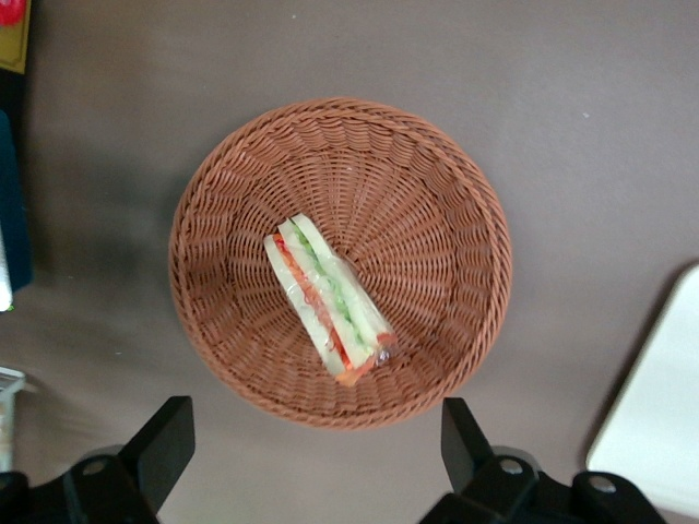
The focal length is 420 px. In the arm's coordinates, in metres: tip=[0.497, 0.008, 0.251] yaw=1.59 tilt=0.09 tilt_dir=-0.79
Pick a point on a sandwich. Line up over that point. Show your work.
Sandwich: pixel (330, 304)
Where the gripper would land: (349, 285)
Offset right in the picture ≈ -0.014 m
Offset up in the picture ≈ -0.012 m
Picture right, in the arm's axes = (cos(yaw), sin(yaw)) = (cos(1.59), sin(1.59)) = (-0.019, 1.000)
Picture up, in the arm's axes = (-sin(yaw), cos(yaw)) = (-1.000, -0.019)
Move = offset right × picture right + offset up × picture up = -0.014 × (-0.019, 1.000) + (-0.012) × (-1.000, -0.019) = (0.012, -0.014) m
Goal = tip + move = (0.497, 0.008) + (0.012, -0.014) = (0.509, -0.006) m
Distance to move = √(0.012² + (-0.014)²) = 0.018 m
Lined up already (within 0.02 m)? 0.018 < 0.02, so yes
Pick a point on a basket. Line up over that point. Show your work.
Basket: pixel (404, 218)
Where the gripper would land: (349, 285)
Offset right in the picture ≈ 0.046 m
Offset up in the picture ≈ 0.044 m
Picture right, in the arm's axes = (cos(yaw), sin(yaw)) = (cos(1.59), sin(1.59)) = (-0.019, 1.000)
Picture up, in the arm's axes = (-sin(yaw), cos(yaw)) = (-1.000, -0.019)
Move = offset right × picture right + offset up × picture up = 0.046 × (-0.019, 1.000) + 0.044 × (-1.000, -0.019) = (-0.045, 0.045) m
Goal = tip + move = (0.497, 0.008) + (-0.045, 0.045) = (0.452, 0.053) m
Distance to move = √((-0.045)² + 0.045²) = 0.064 m
Lined up already (within 0.02 m)? 0.064 ≥ 0.02, so no
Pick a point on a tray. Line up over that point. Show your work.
Tray: pixel (656, 426)
Where the gripper would land: (349, 285)
Offset right in the picture ≈ 0.311 m
Offset up in the picture ≈ -0.176 m
Picture right, in the arm's axes = (cos(yaw), sin(yaw)) = (cos(1.59), sin(1.59)) = (-0.019, 1.000)
Picture up, in the arm's axes = (-sin(yaw), cos(yaw)) = (-1.000, -0.019)
Move = offset right × picture right + offset up × picture up = 0.311 × (-0.019, 1.000) + (-0.176) × (-1.000, -0.019) = (0.170, 0.314) m
Goal = tip + move = (0.497, 0.008) + (0.170, 0.314) = (0.667, 0.322) m
Distance to move = √(0.170² + 0.314²) = 0.357 m
Lined up already (within 0.02 m)? 0.357 ≥ 0.02, so no
